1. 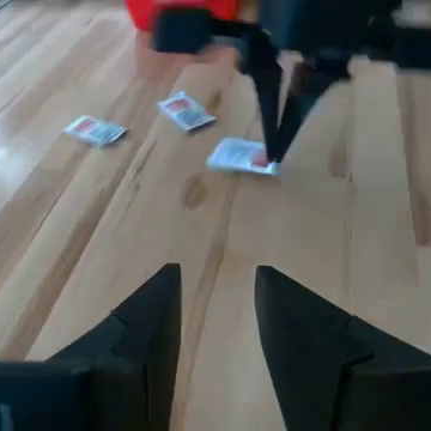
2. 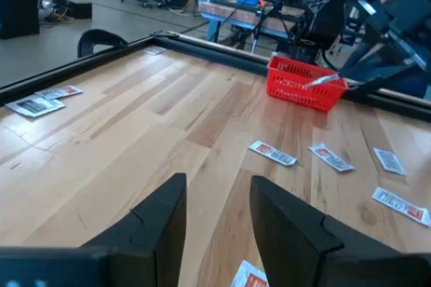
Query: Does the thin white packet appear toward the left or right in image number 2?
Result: right
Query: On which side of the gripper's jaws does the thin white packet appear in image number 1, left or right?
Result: left
